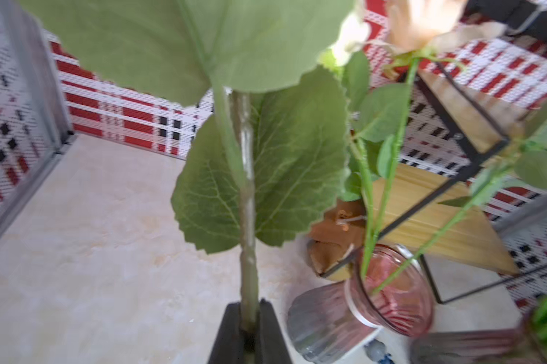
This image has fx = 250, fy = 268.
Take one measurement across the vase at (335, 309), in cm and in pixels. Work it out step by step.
True size ≈ 22.2 cm
Edge pixels: (286, 325), (425, 281)
Apparent size = √((425 − 286)² + (325 − 281)²) = 146 px
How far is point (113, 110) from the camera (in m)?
0.546
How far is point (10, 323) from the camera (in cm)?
33.4
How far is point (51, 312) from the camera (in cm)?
35.3
